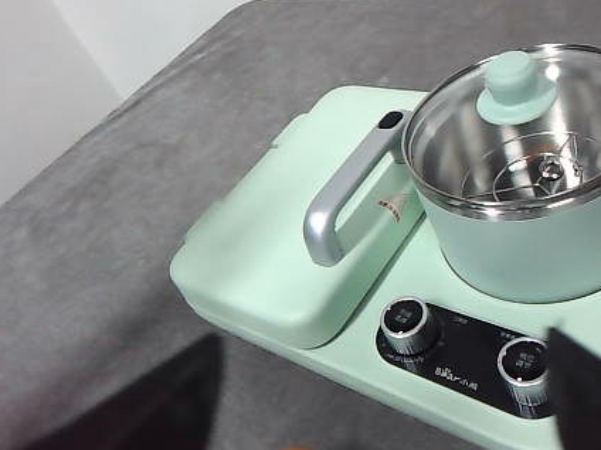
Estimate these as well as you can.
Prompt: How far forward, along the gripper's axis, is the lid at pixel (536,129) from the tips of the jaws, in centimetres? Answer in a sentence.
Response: The remaining forward travel before the fingers are even with the lid at pixel (536,129) is 27.3 cm.

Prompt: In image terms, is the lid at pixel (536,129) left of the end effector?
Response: no

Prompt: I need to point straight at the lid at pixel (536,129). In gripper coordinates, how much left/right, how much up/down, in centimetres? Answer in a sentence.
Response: The sideways and vertical offset from the gripper's axis to the lid at pixel (536,129) is 9.5 cm right and 2.9 cm down.

